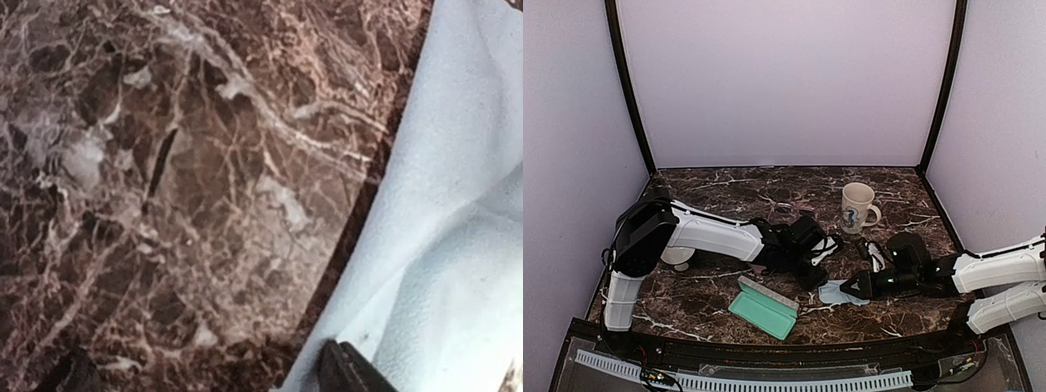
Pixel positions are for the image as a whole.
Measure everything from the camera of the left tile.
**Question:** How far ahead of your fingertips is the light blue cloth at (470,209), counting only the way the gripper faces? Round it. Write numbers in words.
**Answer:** Two centimetres.

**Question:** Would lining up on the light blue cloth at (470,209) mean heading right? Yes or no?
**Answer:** Yes.

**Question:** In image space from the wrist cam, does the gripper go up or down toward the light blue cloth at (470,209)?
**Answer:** Up.

